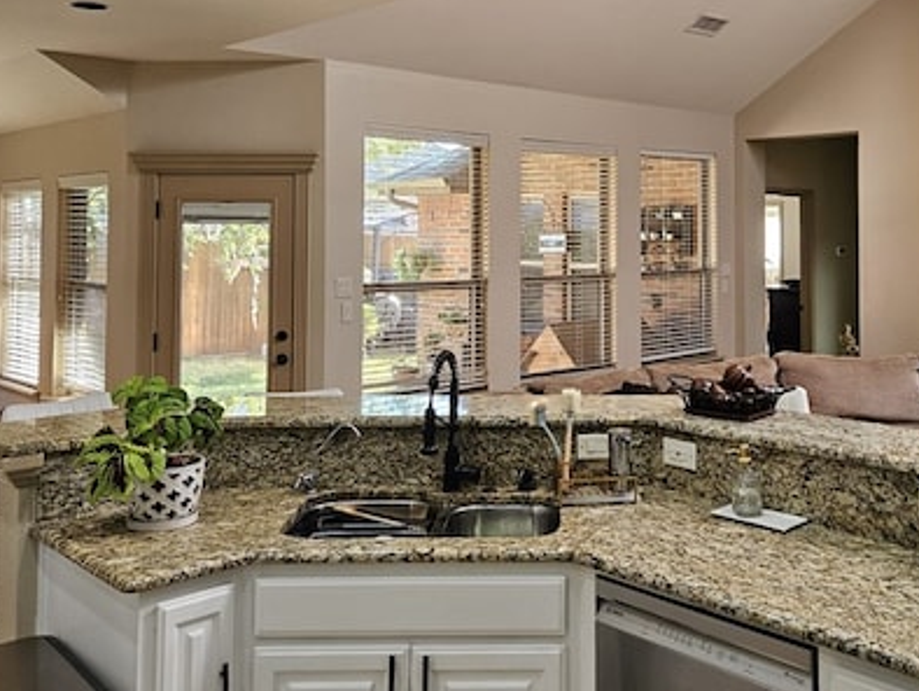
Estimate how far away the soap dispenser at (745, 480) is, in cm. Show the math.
Opposite edges: (746, 443), (746, 518)
Real size ≈ 19.7 cm
Apparent size = 518 − 443 = 75 px
Focal length ≈ 960 px
Depth = focal length × real size ÷ apparent size = 960 × 19.7 ÷ 75 = 252.2 cm
